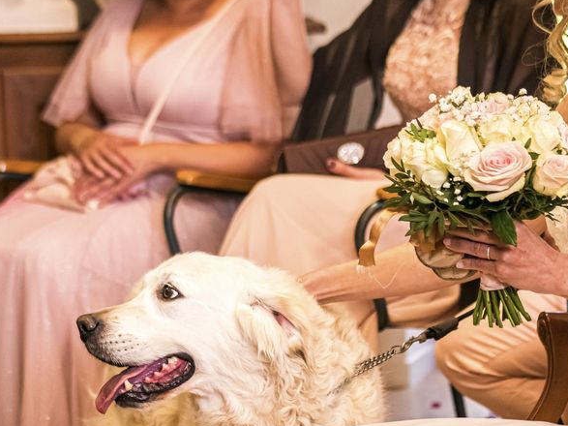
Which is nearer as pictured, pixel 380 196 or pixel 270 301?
pixel 270 301

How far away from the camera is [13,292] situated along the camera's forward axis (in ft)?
9.17

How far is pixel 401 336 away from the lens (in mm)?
3618

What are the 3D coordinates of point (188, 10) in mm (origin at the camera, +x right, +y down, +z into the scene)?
(-312, -660, 3278)

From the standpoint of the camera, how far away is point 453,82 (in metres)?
2.74

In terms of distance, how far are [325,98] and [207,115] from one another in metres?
0.38

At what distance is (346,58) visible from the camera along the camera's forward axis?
305 centimetres

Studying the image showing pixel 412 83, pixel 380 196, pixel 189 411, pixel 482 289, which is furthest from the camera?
pixel 412 83

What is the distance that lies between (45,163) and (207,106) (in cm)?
58

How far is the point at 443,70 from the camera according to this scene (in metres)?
2.77

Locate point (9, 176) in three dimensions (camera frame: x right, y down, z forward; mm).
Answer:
(-896, -118, 3289)

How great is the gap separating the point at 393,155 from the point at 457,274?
23 centimetres

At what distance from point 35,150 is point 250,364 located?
2.17 m

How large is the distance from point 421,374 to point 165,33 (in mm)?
1667

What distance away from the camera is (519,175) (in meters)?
1.40

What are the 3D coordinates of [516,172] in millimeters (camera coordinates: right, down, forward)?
(320, -55, 1386)

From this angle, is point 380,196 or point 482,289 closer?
point 482,289

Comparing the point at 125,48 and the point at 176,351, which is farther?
the point at 125,48

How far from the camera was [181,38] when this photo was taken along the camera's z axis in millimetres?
3220

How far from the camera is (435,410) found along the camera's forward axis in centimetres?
362

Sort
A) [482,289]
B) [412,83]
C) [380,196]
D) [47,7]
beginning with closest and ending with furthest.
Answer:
[482,289], [380,196], [412,83], [47,7]

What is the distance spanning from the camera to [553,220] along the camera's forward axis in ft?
5.35

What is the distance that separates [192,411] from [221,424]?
0.10 meters
